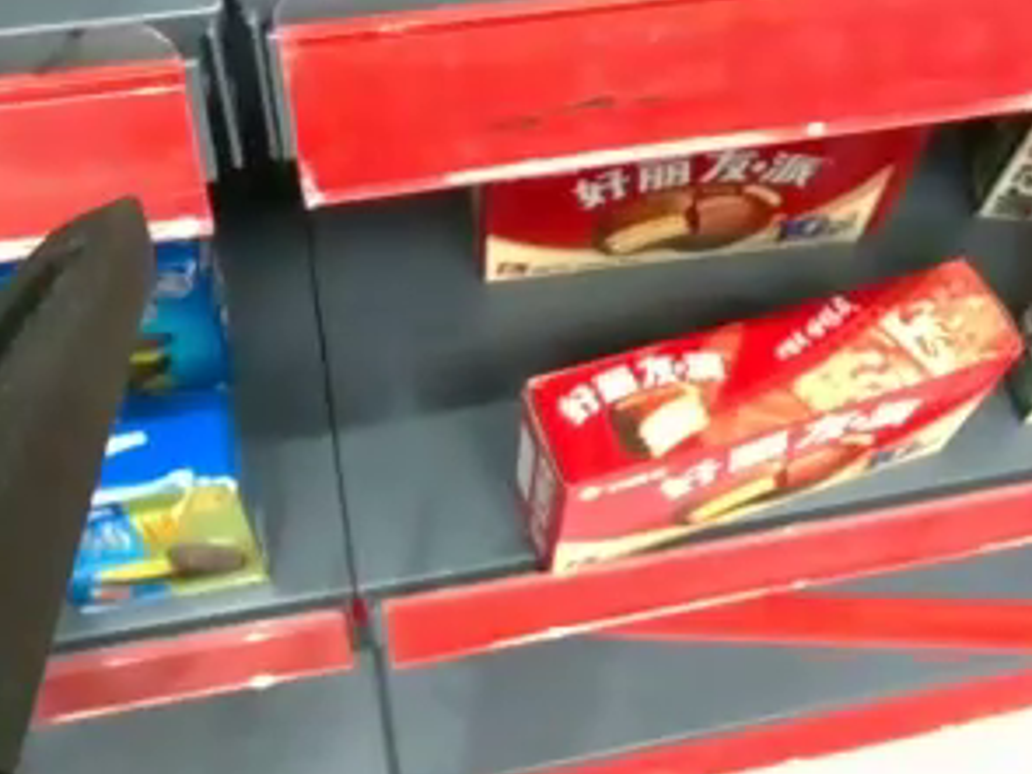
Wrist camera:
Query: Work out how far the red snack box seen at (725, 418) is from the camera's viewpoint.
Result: 51.3 cm.
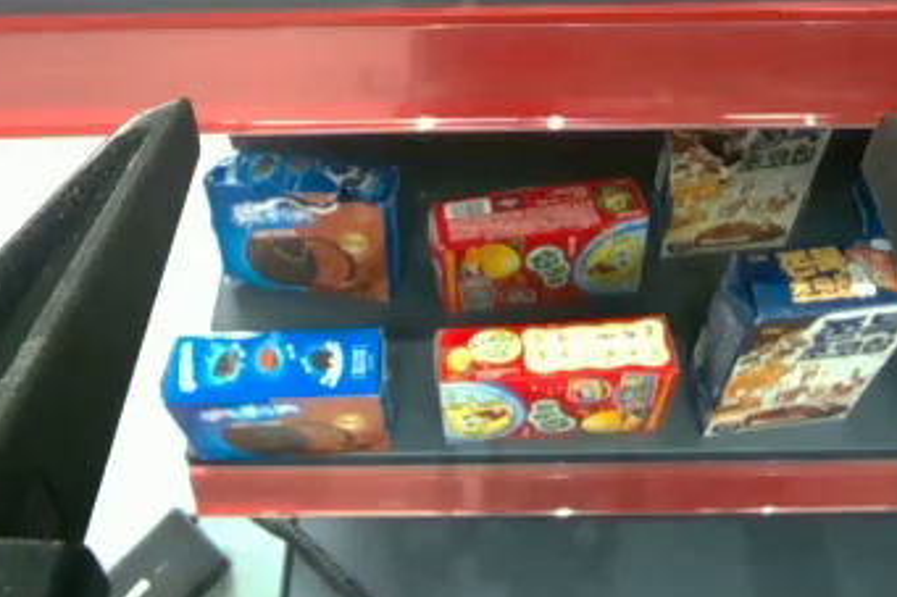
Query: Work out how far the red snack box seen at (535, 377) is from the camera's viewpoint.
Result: 52.9 cm.
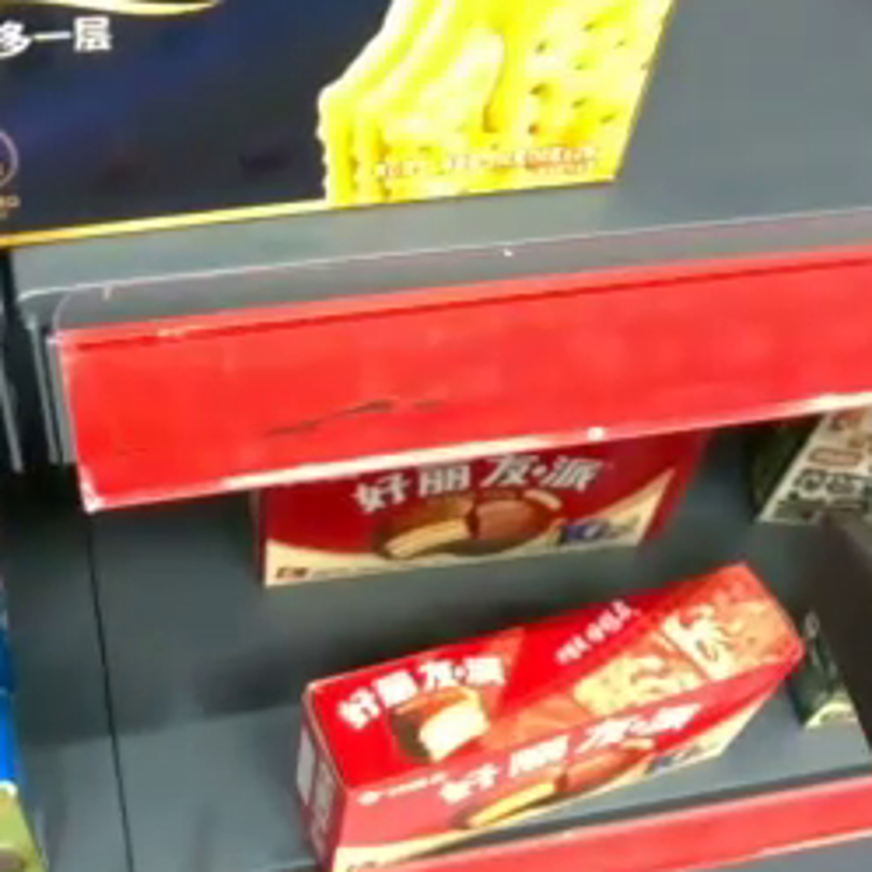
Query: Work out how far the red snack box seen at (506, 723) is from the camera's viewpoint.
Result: 51.3 cm.
